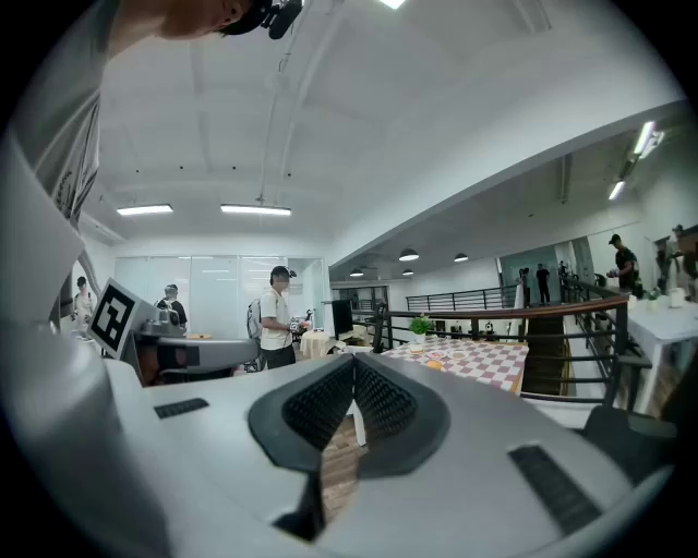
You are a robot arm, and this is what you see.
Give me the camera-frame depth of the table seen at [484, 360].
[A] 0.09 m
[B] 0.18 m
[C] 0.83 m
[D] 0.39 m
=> [C]
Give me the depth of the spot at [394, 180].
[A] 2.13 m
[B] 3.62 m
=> [A]
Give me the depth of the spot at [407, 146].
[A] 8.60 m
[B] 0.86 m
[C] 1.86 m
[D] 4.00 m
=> [C]
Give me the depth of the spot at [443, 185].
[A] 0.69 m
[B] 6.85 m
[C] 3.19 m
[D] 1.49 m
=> [D]
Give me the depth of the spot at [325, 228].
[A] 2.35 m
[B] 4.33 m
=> [B]
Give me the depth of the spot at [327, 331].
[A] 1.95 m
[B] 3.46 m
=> [A]
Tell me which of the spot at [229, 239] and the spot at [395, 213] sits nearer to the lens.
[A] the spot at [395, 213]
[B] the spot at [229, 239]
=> [A]
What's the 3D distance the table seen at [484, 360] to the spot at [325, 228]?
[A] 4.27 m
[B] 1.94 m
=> [A]
